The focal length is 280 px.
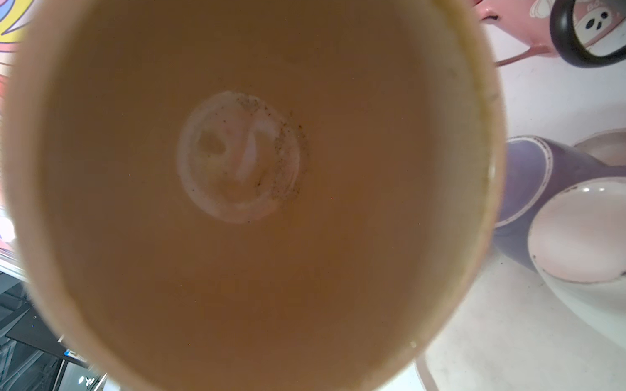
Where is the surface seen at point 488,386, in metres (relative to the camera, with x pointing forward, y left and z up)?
(0.265, -0.148, -0.154)

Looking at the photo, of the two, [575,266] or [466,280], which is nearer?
[466,280]

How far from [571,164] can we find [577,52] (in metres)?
0.10

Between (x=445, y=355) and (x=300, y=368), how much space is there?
306 millimetres

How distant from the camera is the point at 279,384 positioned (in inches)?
2.47

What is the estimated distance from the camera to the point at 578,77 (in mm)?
327

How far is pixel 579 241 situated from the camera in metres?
0.15

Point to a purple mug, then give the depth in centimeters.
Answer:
(536, 189), 20.5 centimeters

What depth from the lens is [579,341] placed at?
0.23 metres

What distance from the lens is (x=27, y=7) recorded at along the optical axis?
510mm

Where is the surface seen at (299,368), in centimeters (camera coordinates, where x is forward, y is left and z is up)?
(6.7, 0.4, -3.9)

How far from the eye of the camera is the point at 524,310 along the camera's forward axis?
0.877 ft

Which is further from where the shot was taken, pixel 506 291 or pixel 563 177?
pixel 506 291

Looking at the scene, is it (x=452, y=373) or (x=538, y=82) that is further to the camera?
(x=538, y=82)

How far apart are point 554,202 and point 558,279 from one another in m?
0.04

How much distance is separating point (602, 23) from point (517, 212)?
0.776ft

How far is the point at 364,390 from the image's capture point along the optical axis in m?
0.06

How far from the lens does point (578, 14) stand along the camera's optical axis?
0.31 m
